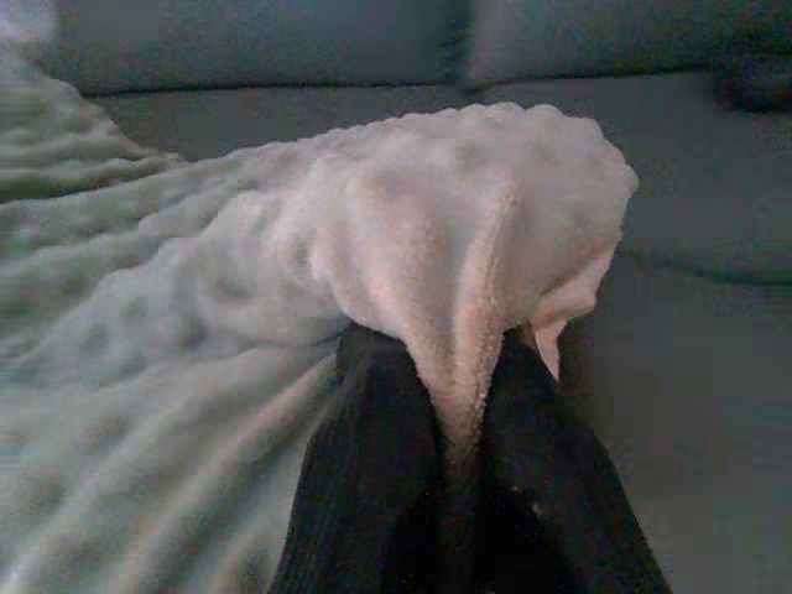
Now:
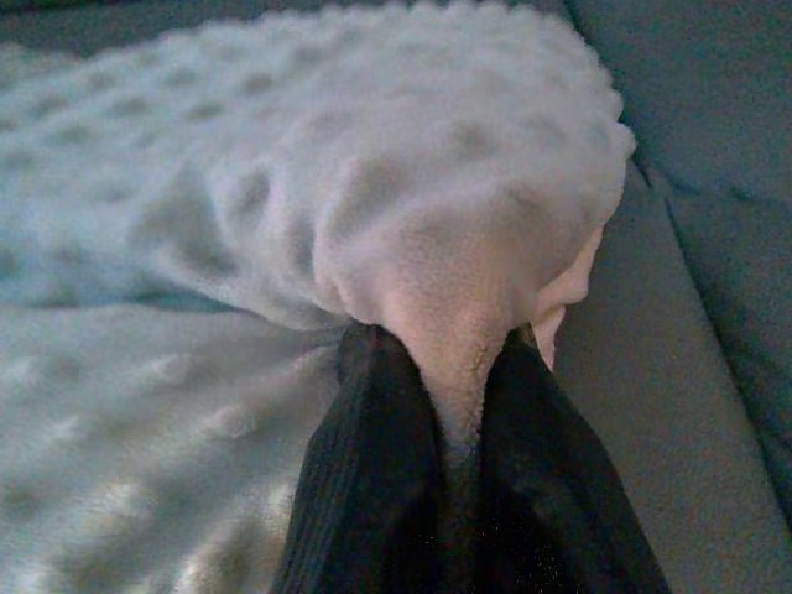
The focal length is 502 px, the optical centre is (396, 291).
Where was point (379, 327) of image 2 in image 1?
on the gripper
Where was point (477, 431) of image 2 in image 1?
on the gripper
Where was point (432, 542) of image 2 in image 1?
on the gripper
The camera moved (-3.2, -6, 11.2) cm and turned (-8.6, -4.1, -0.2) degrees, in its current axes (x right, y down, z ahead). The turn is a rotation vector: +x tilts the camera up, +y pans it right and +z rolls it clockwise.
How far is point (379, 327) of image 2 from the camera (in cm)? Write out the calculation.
In image 1: it moves with the camera, so can't triangulate
Depth ≈ 7.6 cm
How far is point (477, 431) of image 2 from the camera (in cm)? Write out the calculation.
In image 1: it moves with the camera, so can't triangulate
Depth ≈ 6.5 cm
